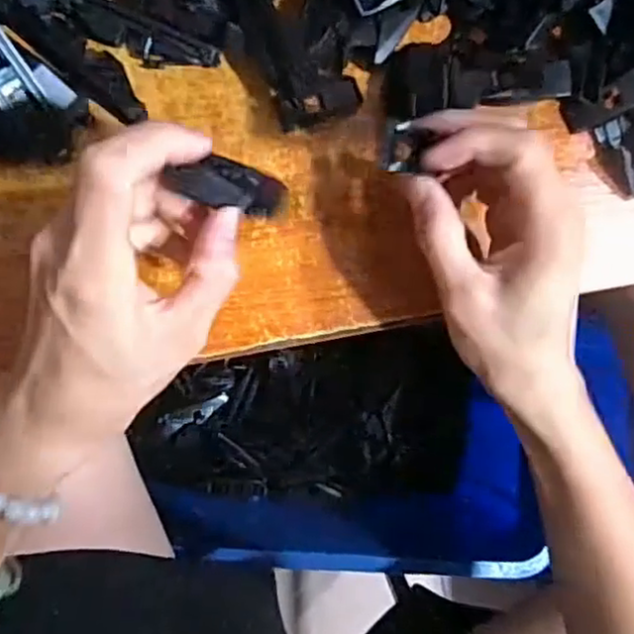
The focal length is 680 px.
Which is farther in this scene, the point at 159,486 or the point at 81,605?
the point at 159,486

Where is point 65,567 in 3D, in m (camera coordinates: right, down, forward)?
(-0.180, 0.179, 0.497)

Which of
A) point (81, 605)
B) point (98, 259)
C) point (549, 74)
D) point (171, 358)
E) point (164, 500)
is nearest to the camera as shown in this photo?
point (98, 259)

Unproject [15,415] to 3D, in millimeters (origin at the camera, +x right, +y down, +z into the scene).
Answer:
(-112, 36, 255)

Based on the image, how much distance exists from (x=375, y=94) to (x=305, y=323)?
0.394ft

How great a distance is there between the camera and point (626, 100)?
342 millimetres

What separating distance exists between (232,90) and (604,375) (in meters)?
0.401

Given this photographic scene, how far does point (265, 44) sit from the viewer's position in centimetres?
31.8

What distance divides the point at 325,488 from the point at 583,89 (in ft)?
1.930

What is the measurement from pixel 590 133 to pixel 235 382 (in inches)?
21.03

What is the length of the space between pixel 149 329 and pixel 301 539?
2.025 feet

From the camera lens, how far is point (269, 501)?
0.795m

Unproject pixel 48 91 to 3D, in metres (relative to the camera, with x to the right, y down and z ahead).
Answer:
(-0.120, -0.100, 0.300)

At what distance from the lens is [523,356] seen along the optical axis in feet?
0.906

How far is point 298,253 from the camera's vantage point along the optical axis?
0.330 meters

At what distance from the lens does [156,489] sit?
2.535 feet

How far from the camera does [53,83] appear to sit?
0.997 ft

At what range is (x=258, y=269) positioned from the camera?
0.328 meters

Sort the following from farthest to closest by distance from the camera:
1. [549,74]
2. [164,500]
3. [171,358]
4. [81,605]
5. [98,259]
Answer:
[164,500], [81,605], [549,74], [171,358], [98,259]

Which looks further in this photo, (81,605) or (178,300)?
(81,605)

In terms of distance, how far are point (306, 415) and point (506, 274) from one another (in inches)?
22.31

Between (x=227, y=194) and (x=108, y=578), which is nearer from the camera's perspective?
(x=227, y=194)

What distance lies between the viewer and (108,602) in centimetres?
51.0
